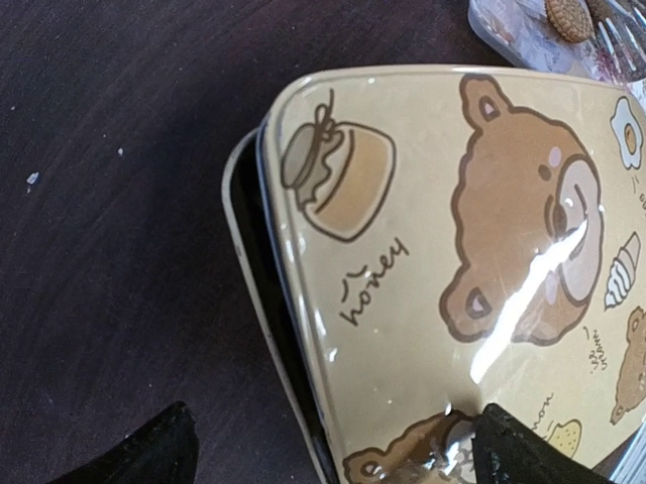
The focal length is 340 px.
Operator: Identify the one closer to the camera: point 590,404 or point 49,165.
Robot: point 590,404
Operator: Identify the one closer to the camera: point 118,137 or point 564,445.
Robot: point 564,445
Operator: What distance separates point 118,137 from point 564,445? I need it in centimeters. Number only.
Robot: 24.2
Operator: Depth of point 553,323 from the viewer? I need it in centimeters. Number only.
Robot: 9.5
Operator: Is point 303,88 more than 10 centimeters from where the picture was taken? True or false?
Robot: false
